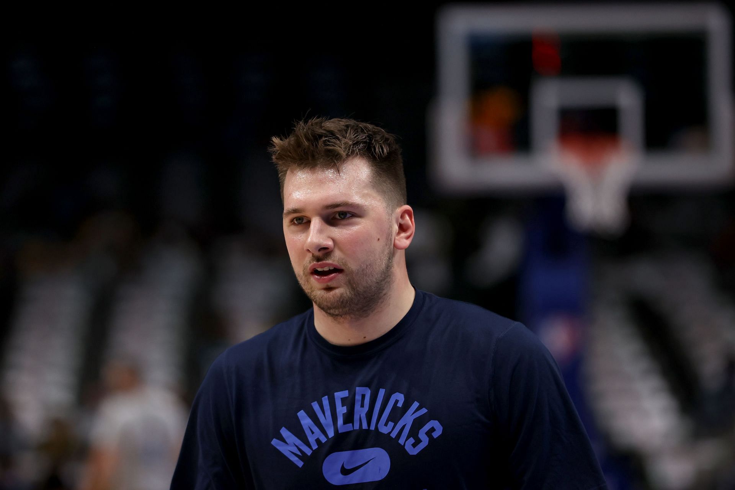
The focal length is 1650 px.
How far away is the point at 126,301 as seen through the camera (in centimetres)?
2548

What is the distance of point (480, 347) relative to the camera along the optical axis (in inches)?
166

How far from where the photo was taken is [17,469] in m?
15.1

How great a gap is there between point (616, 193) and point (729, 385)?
4851 mm

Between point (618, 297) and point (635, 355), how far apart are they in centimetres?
283

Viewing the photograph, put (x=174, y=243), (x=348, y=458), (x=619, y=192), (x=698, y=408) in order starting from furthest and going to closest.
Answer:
1. (x=174, y=243)
2. (x=698, y=408)
3. (x=619, y=192)
4. (x=348, y=458)

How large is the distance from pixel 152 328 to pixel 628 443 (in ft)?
27.4

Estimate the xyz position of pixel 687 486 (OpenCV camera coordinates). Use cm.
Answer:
(328, 248, 1691)

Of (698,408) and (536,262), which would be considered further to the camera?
(698,408)

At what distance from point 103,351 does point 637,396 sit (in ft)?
24.6

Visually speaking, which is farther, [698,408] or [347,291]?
[698,408]

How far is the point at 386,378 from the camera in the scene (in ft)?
13.9

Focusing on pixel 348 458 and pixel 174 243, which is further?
pixel 174 243

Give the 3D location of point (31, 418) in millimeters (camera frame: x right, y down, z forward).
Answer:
(-4126, 2137, 20234)

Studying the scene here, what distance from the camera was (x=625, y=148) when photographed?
47.6 feet

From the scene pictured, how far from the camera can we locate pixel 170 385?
803 inches

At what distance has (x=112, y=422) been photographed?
12883 millimetres

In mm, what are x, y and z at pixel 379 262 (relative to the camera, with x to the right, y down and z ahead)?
(32, 45, 4348)

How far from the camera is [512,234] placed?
25.0m

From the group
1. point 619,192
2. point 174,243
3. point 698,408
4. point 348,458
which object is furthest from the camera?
point 174,243

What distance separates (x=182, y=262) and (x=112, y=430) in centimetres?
1449

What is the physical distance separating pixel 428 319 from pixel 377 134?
0.52 meters

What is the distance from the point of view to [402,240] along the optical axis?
454cm
